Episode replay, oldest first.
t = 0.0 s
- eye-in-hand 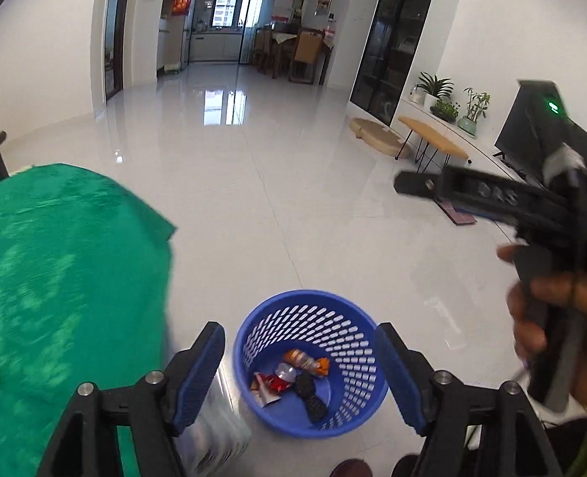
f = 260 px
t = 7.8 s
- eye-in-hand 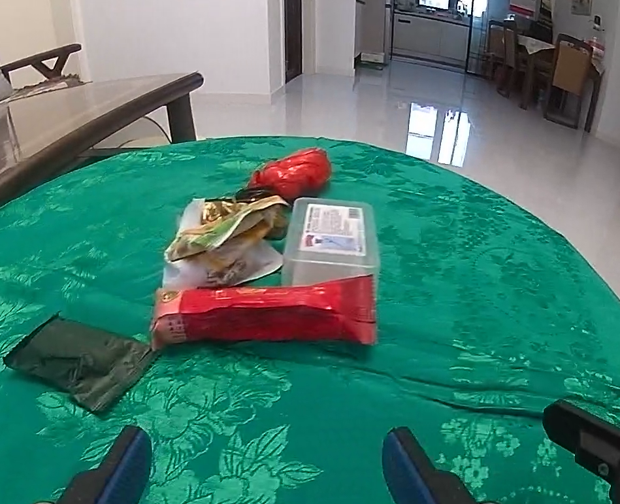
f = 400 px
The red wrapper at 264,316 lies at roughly 8.3 inches from the camera.
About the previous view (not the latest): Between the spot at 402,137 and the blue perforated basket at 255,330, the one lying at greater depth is the spot at 402,137.
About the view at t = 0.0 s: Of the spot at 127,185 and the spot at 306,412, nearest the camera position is the spot at 306,412.
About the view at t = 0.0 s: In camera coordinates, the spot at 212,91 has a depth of 93.5 inches.
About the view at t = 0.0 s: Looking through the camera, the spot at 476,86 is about 52.6 inches away.
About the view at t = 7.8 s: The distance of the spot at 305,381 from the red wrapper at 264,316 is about 1.6 inches.
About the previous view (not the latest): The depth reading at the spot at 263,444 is 17.3 inches.
